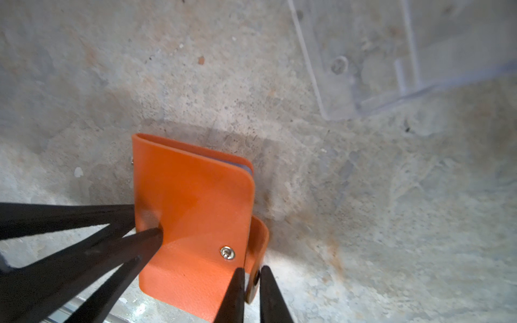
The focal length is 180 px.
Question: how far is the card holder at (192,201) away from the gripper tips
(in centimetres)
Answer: About 4.7 cm.

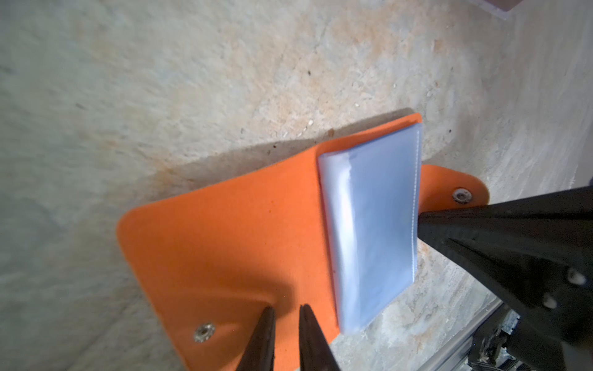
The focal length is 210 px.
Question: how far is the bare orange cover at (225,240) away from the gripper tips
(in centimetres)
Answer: About 4.5 cm.

